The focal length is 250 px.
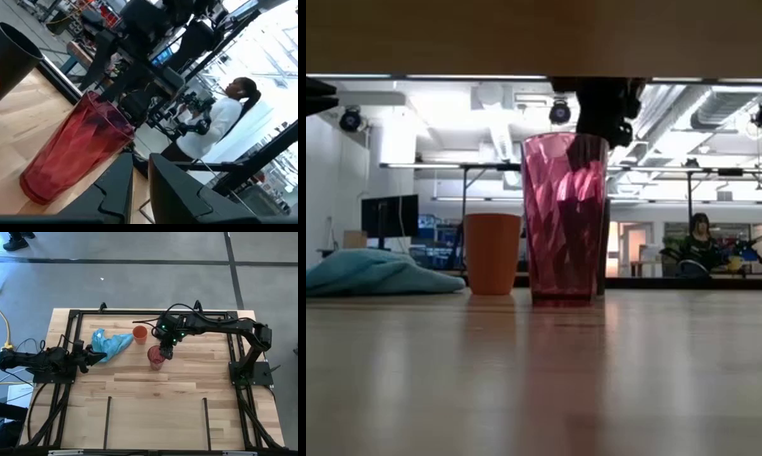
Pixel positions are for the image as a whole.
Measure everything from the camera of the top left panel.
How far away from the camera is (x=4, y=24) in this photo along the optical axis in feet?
1.130

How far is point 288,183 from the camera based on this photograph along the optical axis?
4.694m

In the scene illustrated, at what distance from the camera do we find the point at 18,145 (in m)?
0.386

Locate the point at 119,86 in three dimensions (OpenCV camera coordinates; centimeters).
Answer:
(-4.4, -3.7, 37.3)

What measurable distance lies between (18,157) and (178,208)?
0.361 meters

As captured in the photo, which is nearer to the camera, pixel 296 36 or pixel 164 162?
pixel 164 162

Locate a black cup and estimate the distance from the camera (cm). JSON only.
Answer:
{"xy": [11, 54], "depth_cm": 32.4}

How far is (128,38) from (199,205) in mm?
318

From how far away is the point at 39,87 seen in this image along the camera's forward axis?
2.092 ft

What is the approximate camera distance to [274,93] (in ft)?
14.822

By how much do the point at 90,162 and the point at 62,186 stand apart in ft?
0.180

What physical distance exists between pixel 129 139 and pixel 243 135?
3.904 metres

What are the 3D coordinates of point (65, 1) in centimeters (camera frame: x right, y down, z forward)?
(-160.3, -211.7, 472.9)

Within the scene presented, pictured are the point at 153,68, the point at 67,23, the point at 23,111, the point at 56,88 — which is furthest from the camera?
the point at 67,23

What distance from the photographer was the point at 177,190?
0.072 metres

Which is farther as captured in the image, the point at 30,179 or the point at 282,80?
the point at 282,80

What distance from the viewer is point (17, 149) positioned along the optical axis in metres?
0.373

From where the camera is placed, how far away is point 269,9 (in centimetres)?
274.2
